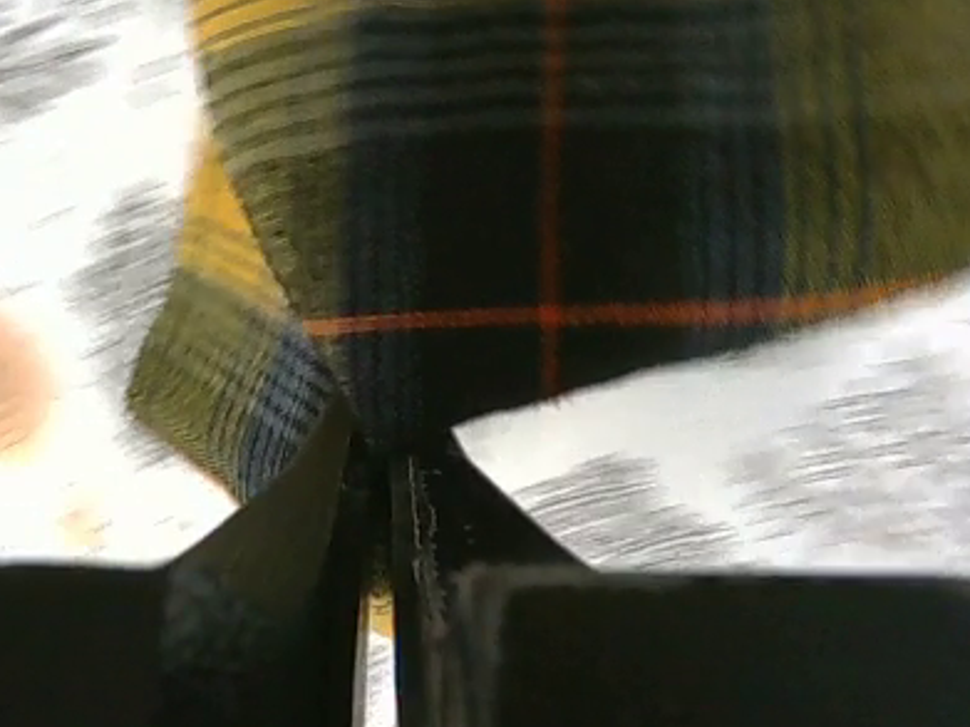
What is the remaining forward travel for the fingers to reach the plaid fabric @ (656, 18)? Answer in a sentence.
Projected onto the approach axis, the distance from the fingertips to the plaid fabric comes to 3.9 centimetres.
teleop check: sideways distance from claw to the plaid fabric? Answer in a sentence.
Centering the tool tip on the plaid fabric calls for a sideways translation of 3.9 centimetres right.
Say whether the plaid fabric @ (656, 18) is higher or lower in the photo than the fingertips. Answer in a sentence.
In the photo, the plaid fabric @ (656, 18) appears higher than the fingertips.
